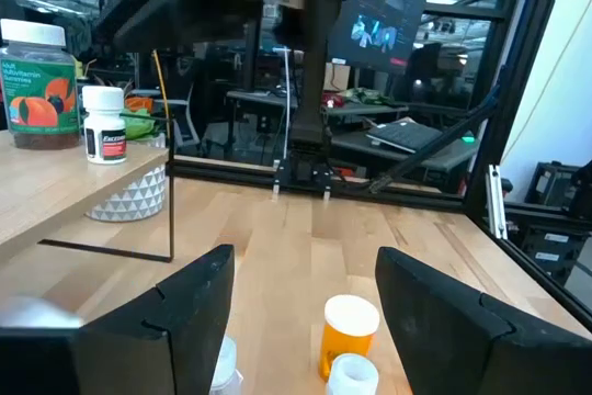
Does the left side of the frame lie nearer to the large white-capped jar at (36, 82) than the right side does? yes
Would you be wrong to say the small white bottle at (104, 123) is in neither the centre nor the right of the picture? no
